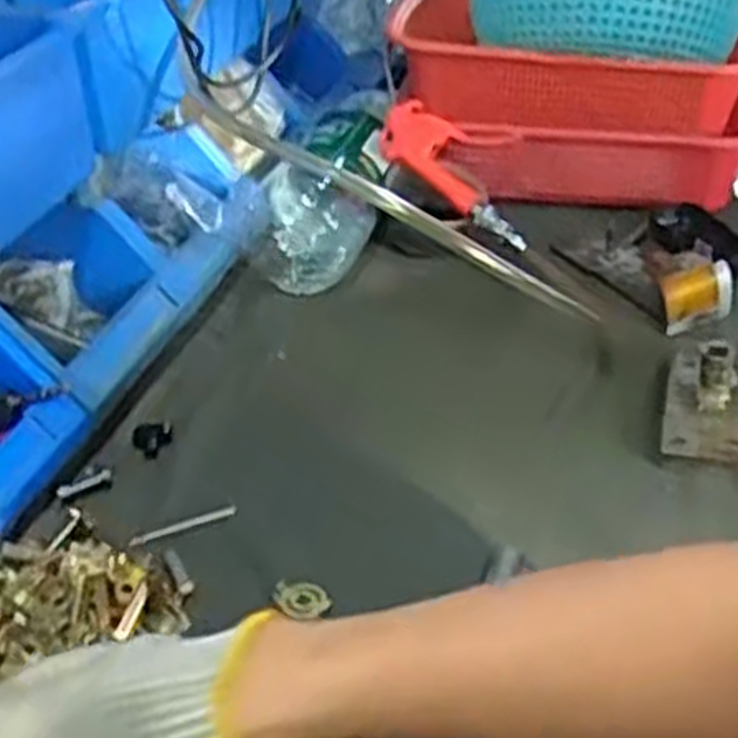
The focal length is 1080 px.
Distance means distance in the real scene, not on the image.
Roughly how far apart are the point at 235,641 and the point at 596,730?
0.142 meters

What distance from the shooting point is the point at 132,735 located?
1.320ft

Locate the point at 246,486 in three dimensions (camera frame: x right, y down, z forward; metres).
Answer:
(-0.080, 0.077, 0.722)

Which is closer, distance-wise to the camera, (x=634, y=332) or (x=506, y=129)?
(x=634, y=332)

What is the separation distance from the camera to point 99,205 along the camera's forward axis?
844mm

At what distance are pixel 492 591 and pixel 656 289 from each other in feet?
1.532

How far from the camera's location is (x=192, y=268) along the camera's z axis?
883mm

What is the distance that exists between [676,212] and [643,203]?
0.040 meters

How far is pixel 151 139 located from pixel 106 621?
1.501 feet

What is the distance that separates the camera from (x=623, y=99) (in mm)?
941

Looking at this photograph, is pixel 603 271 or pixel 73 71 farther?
pixel 603 271

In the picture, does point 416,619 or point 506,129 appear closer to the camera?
point 416,619

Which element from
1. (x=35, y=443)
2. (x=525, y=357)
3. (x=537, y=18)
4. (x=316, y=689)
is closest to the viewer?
(x=316, y=689)

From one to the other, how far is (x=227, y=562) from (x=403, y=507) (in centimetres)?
11.7

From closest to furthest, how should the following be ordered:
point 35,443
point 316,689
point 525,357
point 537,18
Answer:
point 316,689 → point 35,443 → point 525,357 → point 537,18

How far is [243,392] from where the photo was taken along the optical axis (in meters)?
0.810

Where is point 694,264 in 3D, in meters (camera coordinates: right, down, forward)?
(0.259, -0.083, 0.842)

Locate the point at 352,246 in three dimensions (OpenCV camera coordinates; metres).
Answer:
(-0.014, -0.104, 0.919)

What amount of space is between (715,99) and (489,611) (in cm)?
64.4

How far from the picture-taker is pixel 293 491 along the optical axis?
717 millimetres

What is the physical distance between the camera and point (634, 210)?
1001mm

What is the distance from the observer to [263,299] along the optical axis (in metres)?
0.930

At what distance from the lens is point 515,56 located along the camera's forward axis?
953mm
